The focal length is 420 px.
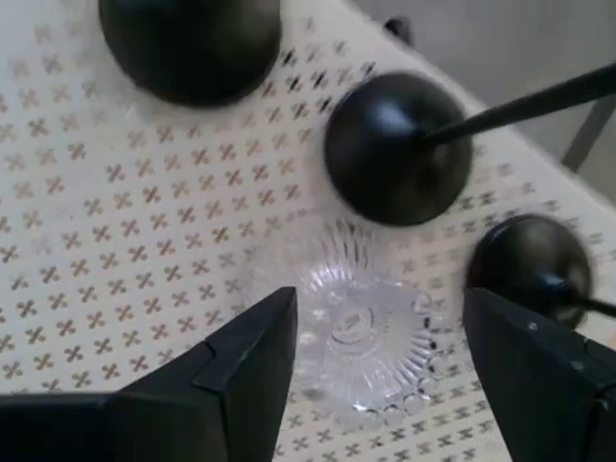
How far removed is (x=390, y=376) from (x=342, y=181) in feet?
0.298

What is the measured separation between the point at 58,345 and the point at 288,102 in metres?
0.136

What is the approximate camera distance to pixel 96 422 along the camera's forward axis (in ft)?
0.117

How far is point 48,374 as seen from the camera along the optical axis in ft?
0.572

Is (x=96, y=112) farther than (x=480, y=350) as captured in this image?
Yes

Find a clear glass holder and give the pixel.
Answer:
[361, 320]

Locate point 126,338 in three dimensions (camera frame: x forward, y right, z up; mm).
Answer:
(177, -73, -44)

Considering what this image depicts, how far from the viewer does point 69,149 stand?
17.2 centimetres

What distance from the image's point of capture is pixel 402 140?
167 mm

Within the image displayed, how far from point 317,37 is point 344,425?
173 mm

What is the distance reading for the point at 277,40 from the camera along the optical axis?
17.3 centimetres

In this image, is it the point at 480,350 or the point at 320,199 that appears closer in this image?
the point at 480,350

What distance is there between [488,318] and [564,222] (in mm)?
137

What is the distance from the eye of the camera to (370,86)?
17.4 centimetres

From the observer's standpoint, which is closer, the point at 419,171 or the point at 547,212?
the point at 419,171

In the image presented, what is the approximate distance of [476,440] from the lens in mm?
194

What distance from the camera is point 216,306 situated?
0.590ft

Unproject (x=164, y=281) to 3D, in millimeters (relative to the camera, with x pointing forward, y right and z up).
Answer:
(177, -58, -21)
